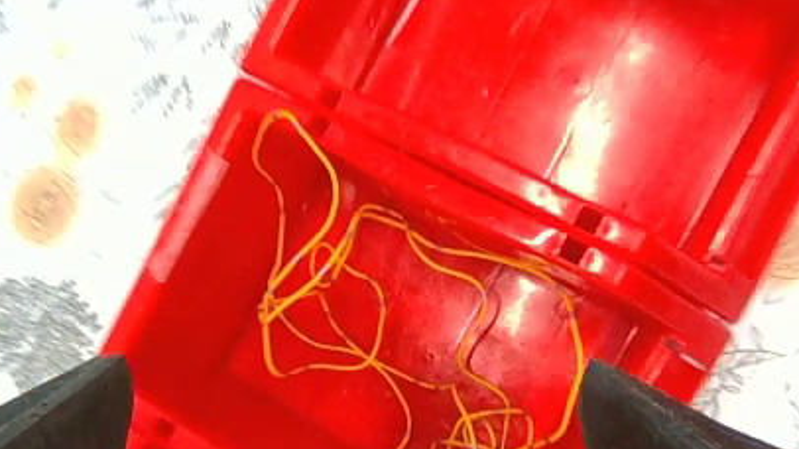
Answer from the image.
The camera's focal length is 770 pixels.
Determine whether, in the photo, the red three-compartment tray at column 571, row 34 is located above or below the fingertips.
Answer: above
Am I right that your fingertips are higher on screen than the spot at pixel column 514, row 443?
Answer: yes
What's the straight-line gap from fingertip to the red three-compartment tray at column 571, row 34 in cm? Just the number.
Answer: 21
